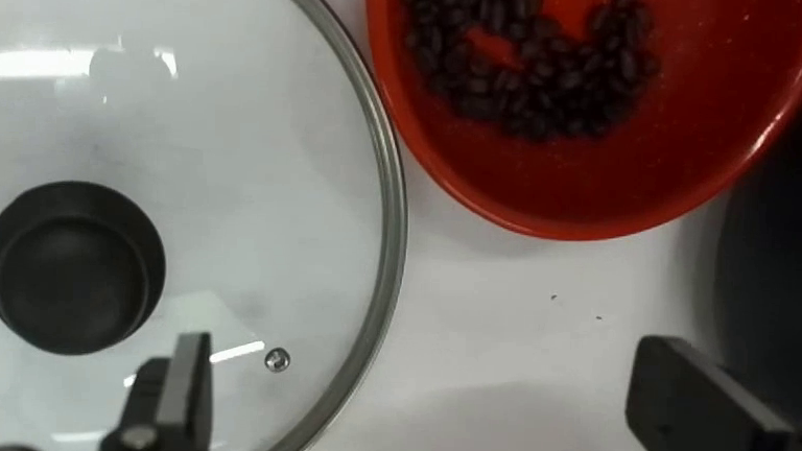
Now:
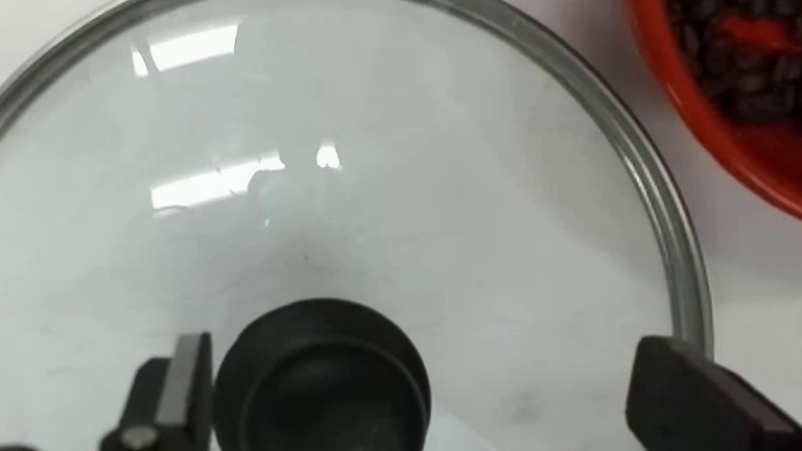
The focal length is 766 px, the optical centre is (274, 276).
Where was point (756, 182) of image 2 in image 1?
[428, 165]
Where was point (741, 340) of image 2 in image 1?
[431, 284]
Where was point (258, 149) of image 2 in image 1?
[70, 45]
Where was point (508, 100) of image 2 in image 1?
[288, 54]
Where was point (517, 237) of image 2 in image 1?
[275, 167]
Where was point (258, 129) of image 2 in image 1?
[73, 28]
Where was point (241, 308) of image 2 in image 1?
[33, 177]
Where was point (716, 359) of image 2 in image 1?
[409, 294]
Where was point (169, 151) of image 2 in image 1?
out of view
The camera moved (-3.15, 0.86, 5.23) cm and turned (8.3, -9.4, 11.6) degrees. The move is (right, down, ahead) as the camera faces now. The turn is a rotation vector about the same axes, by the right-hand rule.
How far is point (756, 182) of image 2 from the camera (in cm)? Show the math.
Same point in image 1: (428, 165)
Lens distortion: small
Without the rotation = (428, 165) rotated by (-8.3, 9.4, -11.6) degrees = (545, 231)
Shift in x = 545 − 756 = -211 px
Pixels from centre = 545 − 274 = 271 px
Depth = (focal length × move right − pixels from centre × move ahead) / shift = (766 × (-3.15) − 271 × 5.23) / (-211) = (-2412.9 − 1417.33) / (-211) = -3830.23 / (-211) = 18.2 cm
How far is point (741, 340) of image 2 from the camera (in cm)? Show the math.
Same point in image 1: (431, 284)
Lens distortion: small
Without the rotation = (431, 284) rotated by (-8.3, 9.4, -11.6) degrees = (579, 351)
Shift in x = 579 − 741 = -162 px
Pixels from centre = 579 − 274 = 305 px
Depth = (focal length × move right − pixels from centre × move ahead) / shift = (766 × (-3.15) − 305 × 5.23) / (-162) = (-2412.9 − 1595.15) / (-162) = -4008.05 / (-162) = 24.7 cm
